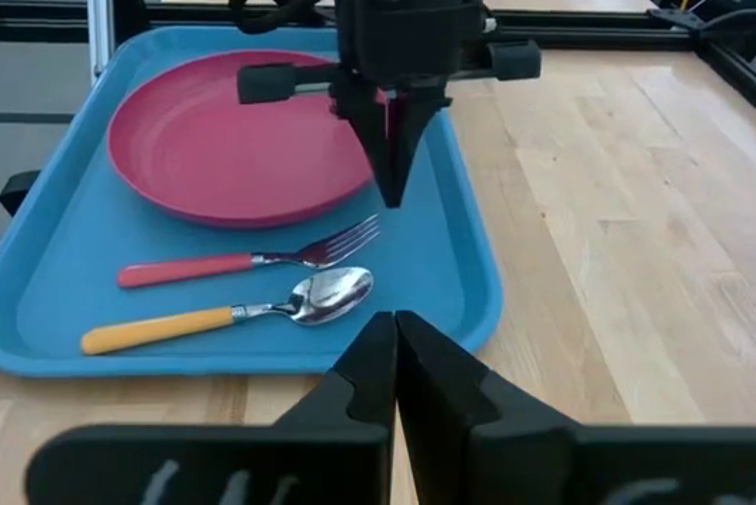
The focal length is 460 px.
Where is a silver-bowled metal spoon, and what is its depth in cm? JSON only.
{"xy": [330, 292], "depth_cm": 30.6}
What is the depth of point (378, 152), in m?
0.292
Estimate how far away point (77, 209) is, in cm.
37.2
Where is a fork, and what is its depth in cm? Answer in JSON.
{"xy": [330, 249], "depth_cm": 35.1}
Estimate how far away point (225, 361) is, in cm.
26.9
